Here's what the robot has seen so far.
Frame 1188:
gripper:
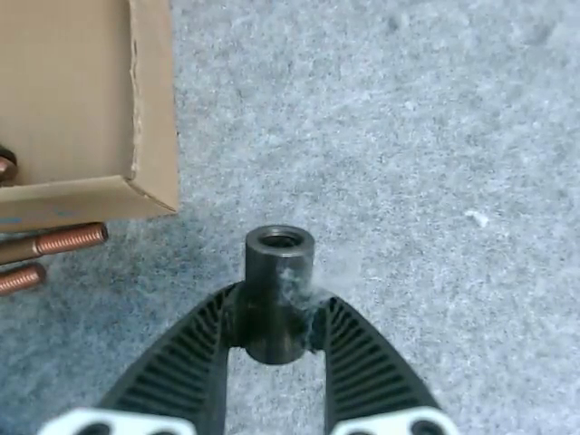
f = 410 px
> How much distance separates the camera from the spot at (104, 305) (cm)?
18.5
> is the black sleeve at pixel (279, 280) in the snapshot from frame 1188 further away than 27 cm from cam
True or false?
False
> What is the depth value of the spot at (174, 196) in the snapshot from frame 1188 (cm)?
18.6
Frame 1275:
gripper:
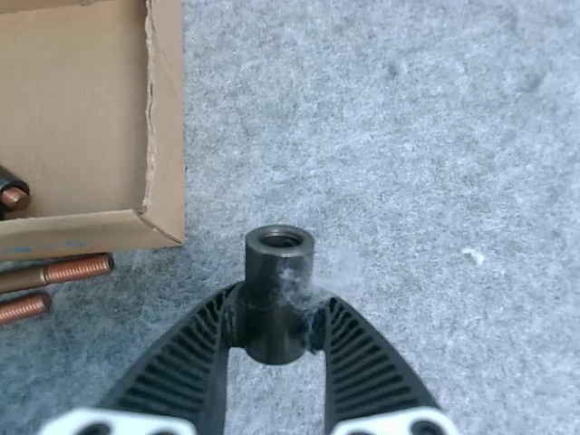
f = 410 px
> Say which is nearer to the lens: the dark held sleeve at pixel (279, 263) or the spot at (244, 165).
dark held sleeve at pixel (279, 263)
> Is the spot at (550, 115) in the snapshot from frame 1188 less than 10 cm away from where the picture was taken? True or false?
False
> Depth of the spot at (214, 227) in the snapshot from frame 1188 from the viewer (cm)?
18.9
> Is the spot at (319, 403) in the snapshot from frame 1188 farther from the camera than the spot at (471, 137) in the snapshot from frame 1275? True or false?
False
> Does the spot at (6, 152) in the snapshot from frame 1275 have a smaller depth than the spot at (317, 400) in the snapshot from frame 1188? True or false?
False
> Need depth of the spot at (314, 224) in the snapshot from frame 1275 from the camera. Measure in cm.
19.6
